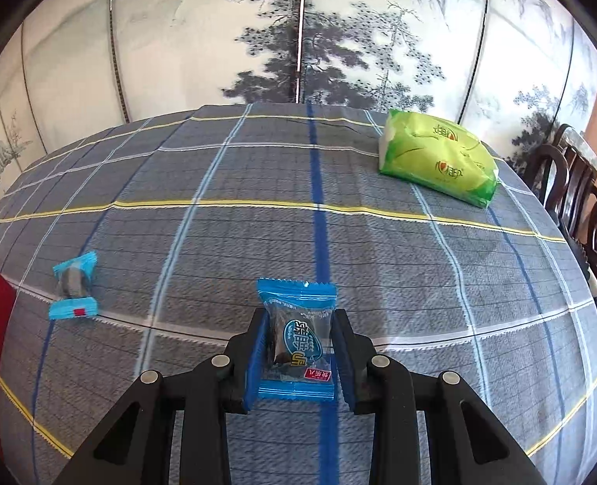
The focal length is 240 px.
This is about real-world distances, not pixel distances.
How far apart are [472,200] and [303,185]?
184 millimetres

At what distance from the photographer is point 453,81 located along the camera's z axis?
0.445m

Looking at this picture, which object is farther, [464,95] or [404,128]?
[464,95]

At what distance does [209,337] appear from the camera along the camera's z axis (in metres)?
0.118

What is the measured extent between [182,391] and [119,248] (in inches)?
5.82

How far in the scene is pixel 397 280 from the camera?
0.488 ft

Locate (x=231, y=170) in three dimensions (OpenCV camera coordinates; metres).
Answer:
(-0.066, -0.071, 0.224)

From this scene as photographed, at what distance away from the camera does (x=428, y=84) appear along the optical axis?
464mm

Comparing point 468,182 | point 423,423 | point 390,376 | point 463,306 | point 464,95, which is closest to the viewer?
point 390,376

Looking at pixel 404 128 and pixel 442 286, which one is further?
pixel 404 128

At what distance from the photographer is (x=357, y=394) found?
0.063 metres

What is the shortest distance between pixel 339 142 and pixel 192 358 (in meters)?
0.271

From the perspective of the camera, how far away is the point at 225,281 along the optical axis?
143 millimetres

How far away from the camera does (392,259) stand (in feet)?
0.522

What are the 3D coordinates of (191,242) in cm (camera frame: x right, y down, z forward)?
(-7.8, -0.1, 16.2)

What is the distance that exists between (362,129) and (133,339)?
1.182 feet

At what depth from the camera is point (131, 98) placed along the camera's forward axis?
17.98 inches

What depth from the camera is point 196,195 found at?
0.648 ft

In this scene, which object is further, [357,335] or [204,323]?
[204,323]

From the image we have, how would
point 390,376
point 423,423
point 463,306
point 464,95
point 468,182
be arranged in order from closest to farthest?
1. point 390,376
2. point 423,423
3. point 463,306
4. point 468,182
5. point 464,95

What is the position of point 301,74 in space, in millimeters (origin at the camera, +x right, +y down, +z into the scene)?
(6, -380, 448)

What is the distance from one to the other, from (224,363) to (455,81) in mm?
769

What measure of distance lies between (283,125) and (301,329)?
0.946 ft
